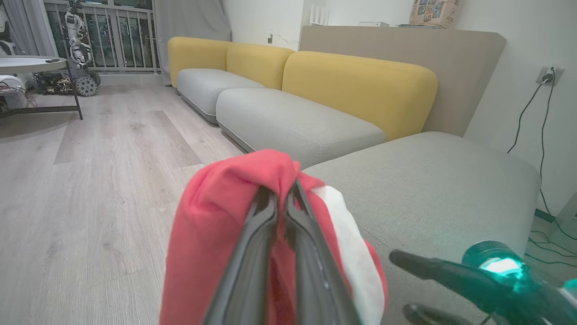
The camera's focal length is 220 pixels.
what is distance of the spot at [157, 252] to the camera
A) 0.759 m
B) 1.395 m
A)
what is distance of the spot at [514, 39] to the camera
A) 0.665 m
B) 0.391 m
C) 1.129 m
C)
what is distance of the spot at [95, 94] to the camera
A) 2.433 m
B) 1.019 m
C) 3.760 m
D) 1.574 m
A)
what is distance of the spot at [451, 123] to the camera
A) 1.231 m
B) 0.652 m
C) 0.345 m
A)
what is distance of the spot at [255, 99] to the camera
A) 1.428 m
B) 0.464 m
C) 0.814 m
A)
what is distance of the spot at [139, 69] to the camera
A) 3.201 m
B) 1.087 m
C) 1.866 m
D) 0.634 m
A)
